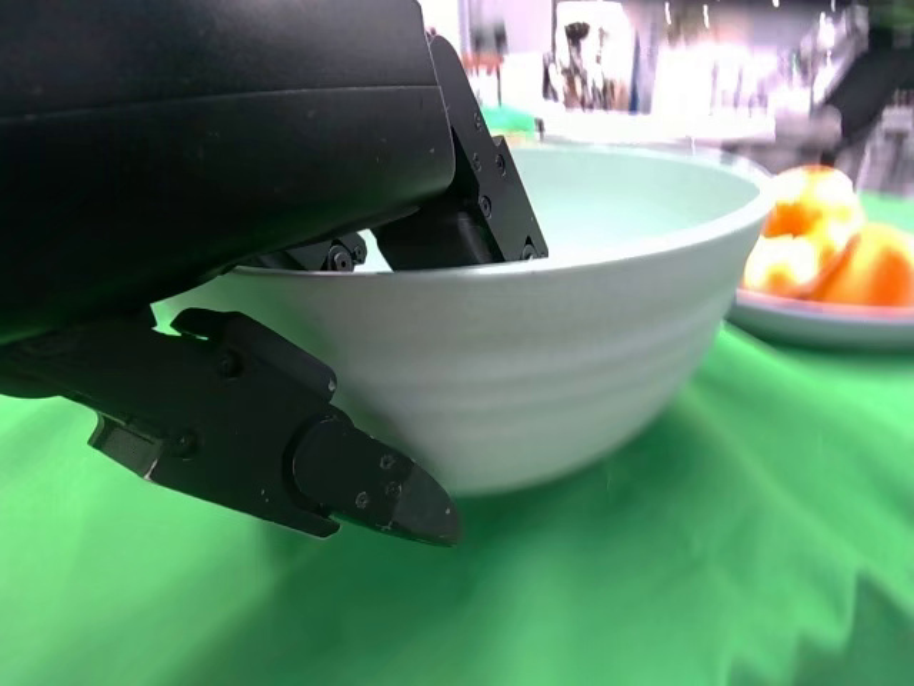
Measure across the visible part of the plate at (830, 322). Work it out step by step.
Physical span: about 2.3 cm
Opposite edges: (818, 346), (823, 303)
Span in the image = sqrt((823 - 818)^2 + (346 - 303)^2) = 43 px
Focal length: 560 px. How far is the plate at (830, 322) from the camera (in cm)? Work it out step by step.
Distance = focal length * physical span / span in the image = 560 * 2.3 / 43 = 30.0 cm
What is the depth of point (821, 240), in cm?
29.8
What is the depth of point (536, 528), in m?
0.172
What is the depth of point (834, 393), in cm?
23.5
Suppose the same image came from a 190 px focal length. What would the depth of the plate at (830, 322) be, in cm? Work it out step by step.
Distance = focal length * physical span / span in the image = 190 * 2.3 / 43 = 10.2 cm
